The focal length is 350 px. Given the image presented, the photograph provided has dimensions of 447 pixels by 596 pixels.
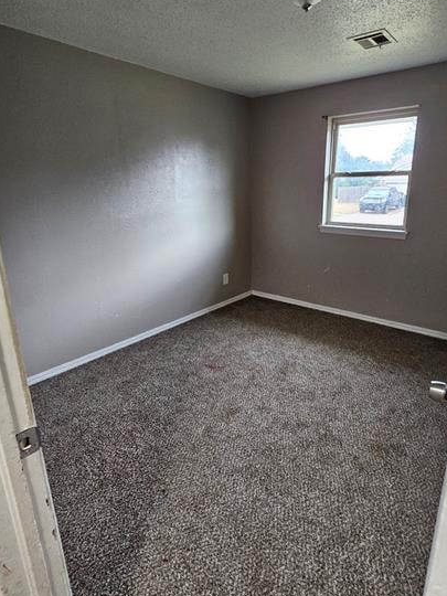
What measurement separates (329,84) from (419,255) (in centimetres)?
183

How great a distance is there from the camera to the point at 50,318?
2.73m

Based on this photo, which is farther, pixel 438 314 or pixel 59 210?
pixel 438 314

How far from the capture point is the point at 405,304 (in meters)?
3.29

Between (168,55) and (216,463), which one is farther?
(168,55)

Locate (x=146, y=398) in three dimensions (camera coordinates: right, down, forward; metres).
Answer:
(-0.51, 0.67, 2.45)

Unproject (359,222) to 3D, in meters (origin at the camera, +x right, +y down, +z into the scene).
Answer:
(1.39, -0.78, 3.49)

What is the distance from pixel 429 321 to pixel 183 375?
2279 millimetres

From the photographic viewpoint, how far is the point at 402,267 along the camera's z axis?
3.24 metres

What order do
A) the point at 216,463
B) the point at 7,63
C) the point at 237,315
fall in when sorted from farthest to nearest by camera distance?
1. the point at 237,315
2. the point at 7,63
3. the point at 216,463

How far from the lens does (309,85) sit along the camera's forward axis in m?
3.32

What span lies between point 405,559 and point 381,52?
3025mm

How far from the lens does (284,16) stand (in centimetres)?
192

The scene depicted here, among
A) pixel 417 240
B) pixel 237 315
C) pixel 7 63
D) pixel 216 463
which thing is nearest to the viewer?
pixel 216 463

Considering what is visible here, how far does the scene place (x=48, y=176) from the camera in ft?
8.32

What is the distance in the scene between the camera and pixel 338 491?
167 centimetres

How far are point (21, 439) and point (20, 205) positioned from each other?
7.08ft

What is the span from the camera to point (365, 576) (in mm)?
1317

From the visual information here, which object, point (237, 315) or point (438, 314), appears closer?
point (438, 314)

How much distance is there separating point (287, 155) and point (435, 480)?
3.19 m

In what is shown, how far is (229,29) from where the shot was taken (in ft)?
6.95

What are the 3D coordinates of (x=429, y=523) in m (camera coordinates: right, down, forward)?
(0.87, 0.94, 1.48)

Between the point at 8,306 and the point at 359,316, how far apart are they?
3444 millimetres
